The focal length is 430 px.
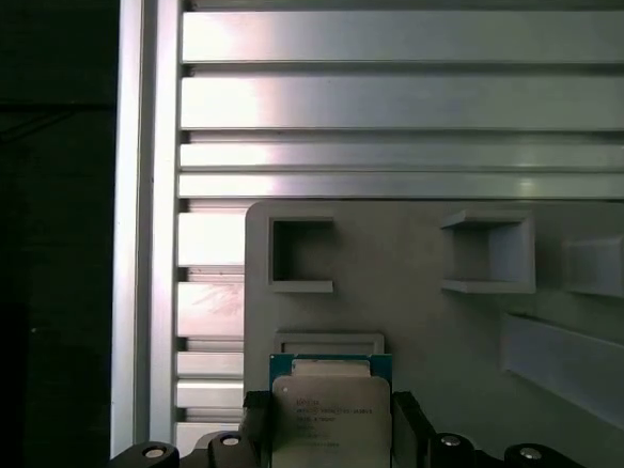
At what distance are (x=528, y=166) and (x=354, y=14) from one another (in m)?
0.134

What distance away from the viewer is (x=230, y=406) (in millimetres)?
238

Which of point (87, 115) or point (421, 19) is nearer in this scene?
point (421, 19)

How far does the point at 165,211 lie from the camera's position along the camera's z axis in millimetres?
244

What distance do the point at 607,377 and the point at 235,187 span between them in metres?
0.194

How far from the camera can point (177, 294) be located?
9.52 inches

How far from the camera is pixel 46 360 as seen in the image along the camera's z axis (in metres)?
1.047

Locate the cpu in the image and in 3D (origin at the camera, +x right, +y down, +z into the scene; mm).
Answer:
(331, 426), at (7, 68, 148)

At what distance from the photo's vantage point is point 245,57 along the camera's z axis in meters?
0.249

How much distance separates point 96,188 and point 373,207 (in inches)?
40.54

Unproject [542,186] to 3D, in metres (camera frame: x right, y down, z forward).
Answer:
(0.132, -0.027, 0.244)

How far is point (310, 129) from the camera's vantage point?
246mm

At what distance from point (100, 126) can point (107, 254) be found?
332mm

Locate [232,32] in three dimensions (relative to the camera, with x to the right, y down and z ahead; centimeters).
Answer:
(-4.7, -11.9, 24.9)

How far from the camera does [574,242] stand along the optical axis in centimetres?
23.1

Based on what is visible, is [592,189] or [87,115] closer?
[592,189]

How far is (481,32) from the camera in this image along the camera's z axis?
0.814 ft

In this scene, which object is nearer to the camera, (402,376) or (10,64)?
(402,376)
